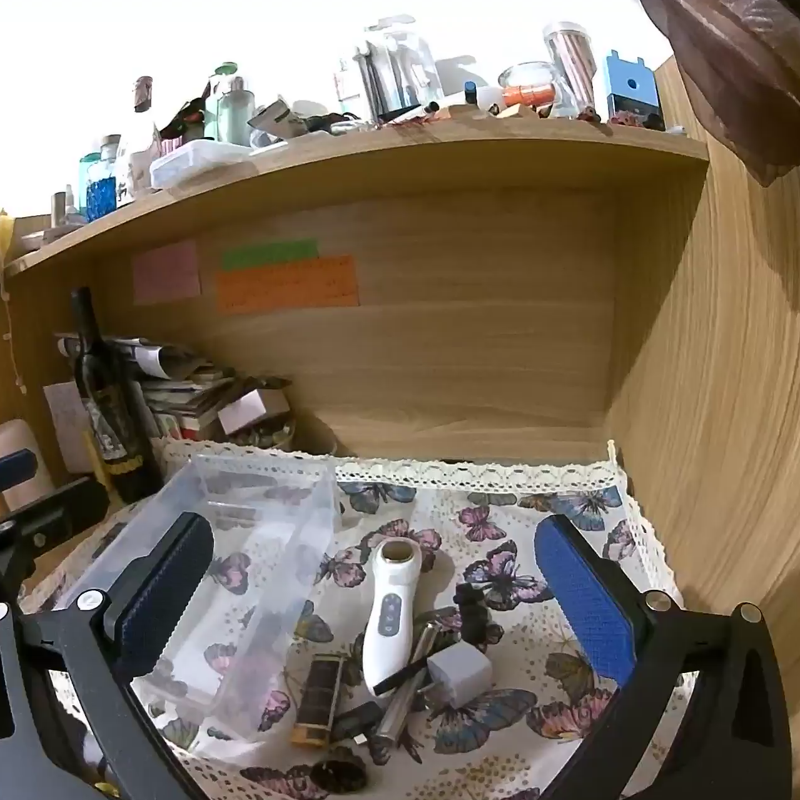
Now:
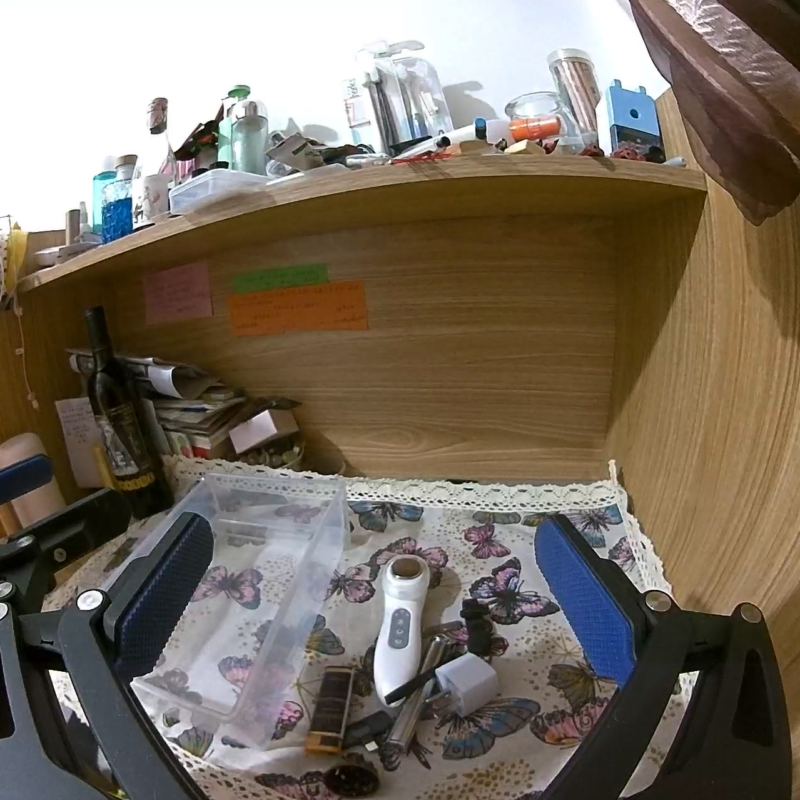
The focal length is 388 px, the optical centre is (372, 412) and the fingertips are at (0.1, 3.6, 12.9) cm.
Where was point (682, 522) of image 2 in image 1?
[685, 503]
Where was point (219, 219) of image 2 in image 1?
[201, 192]
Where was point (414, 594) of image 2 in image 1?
[406, 578]
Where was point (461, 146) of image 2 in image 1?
[450, 109]
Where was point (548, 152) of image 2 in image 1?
[543, 117]
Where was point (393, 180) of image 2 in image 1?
[379, 145]
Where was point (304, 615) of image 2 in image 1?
[292, 601]
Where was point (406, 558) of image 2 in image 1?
[398, 540]
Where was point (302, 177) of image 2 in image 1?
[286, 146]
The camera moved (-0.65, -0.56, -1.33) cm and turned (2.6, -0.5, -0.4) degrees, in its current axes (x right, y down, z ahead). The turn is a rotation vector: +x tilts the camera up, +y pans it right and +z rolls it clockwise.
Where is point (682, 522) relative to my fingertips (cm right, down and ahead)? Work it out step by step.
Same point in image 1: (685, 503)
Lens distortion: too large to triangulate
Estimated depth ≈ 22.2 cm
Right of the camera ≈ 24.3 cm
Down from the camera ≈ 8.7 cm
From the fingertips = (right, down, depth) − fingertips = (24.3, 8.7, 22.2) − (0.1, 3.6, 12.9) = (24.2, 5.1, 9.3) cm
Between the fingers? no
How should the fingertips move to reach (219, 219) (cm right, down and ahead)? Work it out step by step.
Same point in image 1: (201, 192)
Lens distortion: too large to triangulate
Estimated depth ≈ 25.3 cm
Right of the camera ≈ -11.7 cm
Down from the camera ≈ -14.7 cm
From the fingertips = (right, down, depth) − fingertips = (-11.7, -14.7, 25.3) − (0.1, 3.6, 12.9) = (-11.8, -18.3, 12.4) cm
Between the fingers? no
